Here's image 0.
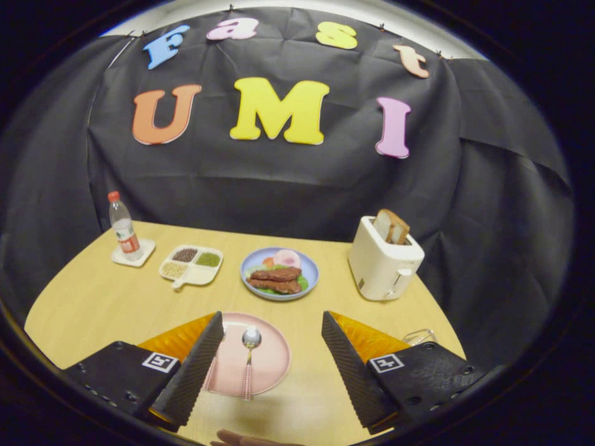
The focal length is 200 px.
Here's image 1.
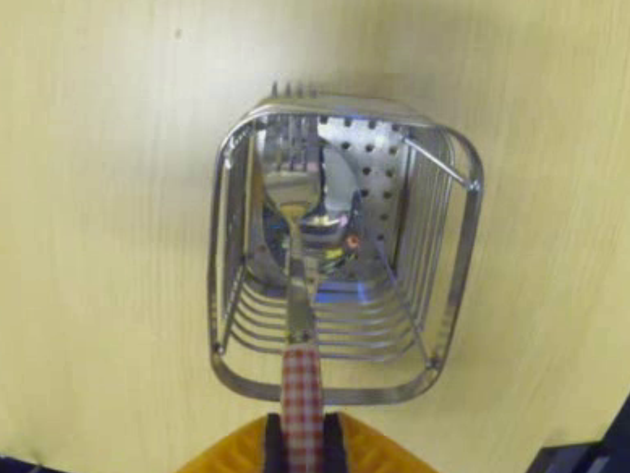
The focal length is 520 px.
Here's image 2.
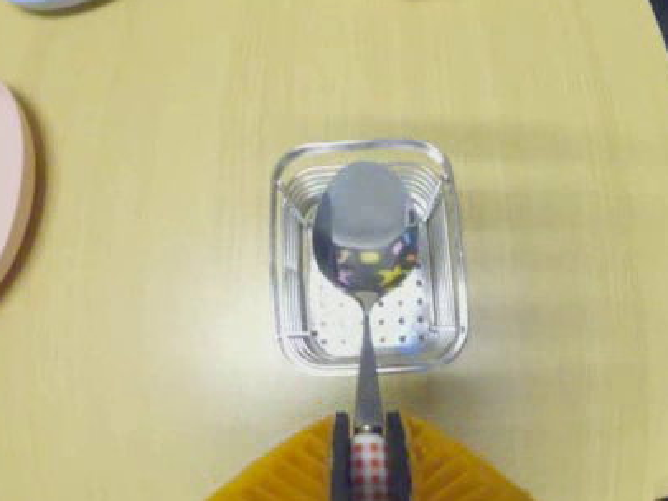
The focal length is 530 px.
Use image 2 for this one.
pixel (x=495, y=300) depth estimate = 30.3 cm.
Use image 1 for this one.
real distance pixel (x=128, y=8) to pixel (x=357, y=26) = 11.1 cm.
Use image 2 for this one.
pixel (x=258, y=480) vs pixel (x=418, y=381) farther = Pixel (x=418, y=381).
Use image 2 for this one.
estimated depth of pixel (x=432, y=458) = 12.0 cm.
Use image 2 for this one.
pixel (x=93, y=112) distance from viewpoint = 34.7 cm.
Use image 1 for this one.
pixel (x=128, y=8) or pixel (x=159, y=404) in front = Pixel (x=128, y=8).
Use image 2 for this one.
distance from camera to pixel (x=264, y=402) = 30.3 cm.
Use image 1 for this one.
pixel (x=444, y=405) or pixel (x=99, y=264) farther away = Pixel (x=444, y=405).
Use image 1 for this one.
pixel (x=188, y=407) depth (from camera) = 30.0 cm.
